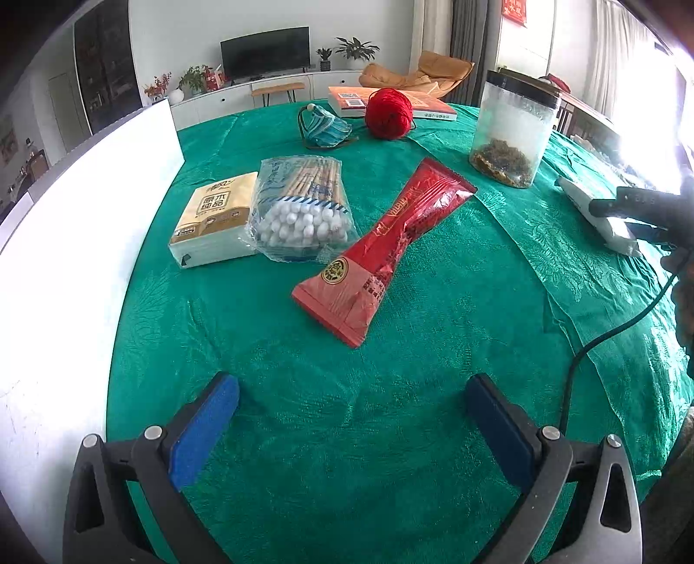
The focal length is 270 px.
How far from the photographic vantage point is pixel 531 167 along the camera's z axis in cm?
21.7

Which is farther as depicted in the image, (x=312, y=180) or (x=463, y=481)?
(x=312, y=180)

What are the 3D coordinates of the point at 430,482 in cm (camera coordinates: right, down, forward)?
(3.3, 7.5, 8.7)

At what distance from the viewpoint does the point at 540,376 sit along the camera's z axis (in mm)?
113

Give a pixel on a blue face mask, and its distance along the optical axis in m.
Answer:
[322,125], 0.250 m

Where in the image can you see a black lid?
(524,86)

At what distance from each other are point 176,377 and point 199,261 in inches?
3.02

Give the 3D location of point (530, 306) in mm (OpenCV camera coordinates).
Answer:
(111, 5, 139)

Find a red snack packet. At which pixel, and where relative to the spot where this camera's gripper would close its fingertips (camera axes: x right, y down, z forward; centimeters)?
(386, 250), offset (1.8, -5.8, -0.3)

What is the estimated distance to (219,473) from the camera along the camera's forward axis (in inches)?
3.44

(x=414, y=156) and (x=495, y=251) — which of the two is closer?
(x=495, y=251)

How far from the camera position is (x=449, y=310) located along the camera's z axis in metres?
0.139

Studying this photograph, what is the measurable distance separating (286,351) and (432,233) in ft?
0.406

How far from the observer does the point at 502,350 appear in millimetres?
123

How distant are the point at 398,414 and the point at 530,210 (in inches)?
8.90

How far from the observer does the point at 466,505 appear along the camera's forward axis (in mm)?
79

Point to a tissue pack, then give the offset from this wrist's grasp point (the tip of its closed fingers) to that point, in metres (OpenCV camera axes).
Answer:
(212,216), offset (-0.087, -0.087, 0.017)

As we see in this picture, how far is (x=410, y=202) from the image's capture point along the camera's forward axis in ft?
0.442

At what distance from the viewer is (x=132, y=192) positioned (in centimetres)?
15.8

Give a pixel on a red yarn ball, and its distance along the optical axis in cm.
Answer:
(388, 113), 25.1 cm

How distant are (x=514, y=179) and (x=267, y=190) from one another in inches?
9.73

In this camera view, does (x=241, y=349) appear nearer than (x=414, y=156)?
Yes

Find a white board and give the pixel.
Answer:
[64,216]
